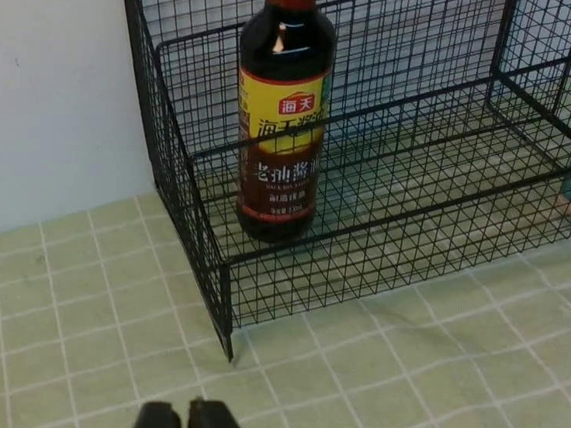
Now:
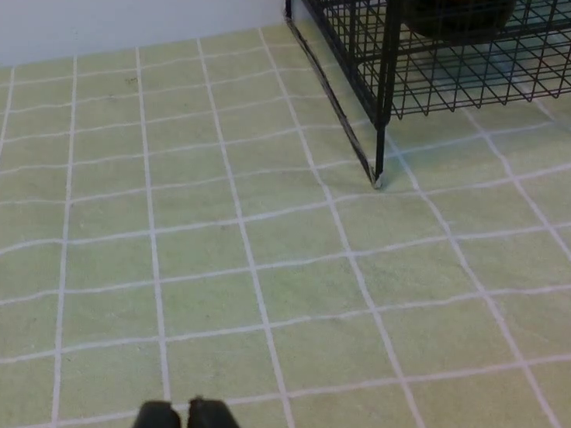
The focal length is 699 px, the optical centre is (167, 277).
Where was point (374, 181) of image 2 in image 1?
[230, 358]
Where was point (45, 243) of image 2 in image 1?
out of view
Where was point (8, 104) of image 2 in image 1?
out of view
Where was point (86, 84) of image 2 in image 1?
[3, 265]
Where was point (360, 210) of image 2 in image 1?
[220, 387]
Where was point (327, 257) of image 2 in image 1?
out of view
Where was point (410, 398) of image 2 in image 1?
out of view
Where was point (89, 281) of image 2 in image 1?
out of view
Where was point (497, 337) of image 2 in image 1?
out of view
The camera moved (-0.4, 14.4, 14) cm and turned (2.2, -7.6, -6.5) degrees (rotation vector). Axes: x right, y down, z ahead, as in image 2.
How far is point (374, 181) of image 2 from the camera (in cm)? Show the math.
Same point in image 1: (230, 358)
Lens distortion: small
Corrected for the turn = (230, 358) rotated by (-2.2, 7.6, 6.5) degrees = (314, 399)
Parallax in y = 399 - 181 = 218 px
Pixels from centre = 399 - 277 = 122 px
Depth = (focal length * move down - pixels from centre * move ahead) / parallax = (699 * 14.4 - 122 * 14) / 218 = (10065.6 - 1708) / 218 = 8357.6 / 218 = 38.3 cm
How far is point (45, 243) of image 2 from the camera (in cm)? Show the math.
Same point in image 1: out of view, so can't triangulate
Depth by eye ≈ 38.0 cm
